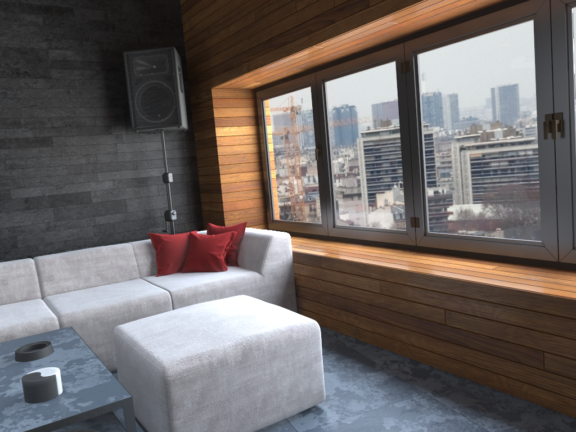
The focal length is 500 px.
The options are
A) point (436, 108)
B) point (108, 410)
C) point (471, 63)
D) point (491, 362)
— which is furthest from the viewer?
point (436, 108)

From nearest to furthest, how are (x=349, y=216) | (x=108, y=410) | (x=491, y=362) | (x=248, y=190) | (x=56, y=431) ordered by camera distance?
(x=108, y=410) → (x=56, y=431) → (x=491, y=362) → (x=349, y=216) → (x=248, y=190)

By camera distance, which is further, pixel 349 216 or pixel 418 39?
pixel 349 216

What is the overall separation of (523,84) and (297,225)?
2.37 meters

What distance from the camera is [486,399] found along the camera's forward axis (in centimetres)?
238

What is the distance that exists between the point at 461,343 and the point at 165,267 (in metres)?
2.22

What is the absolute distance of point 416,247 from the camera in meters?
3.39

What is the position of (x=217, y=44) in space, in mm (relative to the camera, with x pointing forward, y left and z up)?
(4415, 625, 1507)

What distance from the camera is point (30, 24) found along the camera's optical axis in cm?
423

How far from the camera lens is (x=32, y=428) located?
1587 mm

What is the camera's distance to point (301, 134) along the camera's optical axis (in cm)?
435

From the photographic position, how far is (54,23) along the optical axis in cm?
433

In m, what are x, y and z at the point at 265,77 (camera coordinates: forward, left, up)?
(4.32, 0.20, 1.19)

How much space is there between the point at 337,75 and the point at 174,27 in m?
2.01

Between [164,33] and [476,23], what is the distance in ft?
10.3

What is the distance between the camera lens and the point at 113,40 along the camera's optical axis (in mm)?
4612

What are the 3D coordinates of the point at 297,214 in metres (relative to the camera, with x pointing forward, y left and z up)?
(4.56, -0.08, 0.01)

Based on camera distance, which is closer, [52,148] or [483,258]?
[483,258]

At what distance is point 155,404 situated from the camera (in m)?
2.10

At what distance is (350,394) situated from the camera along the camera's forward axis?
2.56 m

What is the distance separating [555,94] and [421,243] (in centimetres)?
125

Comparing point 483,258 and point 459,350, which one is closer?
point 459,350

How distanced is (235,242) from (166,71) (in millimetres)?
1639
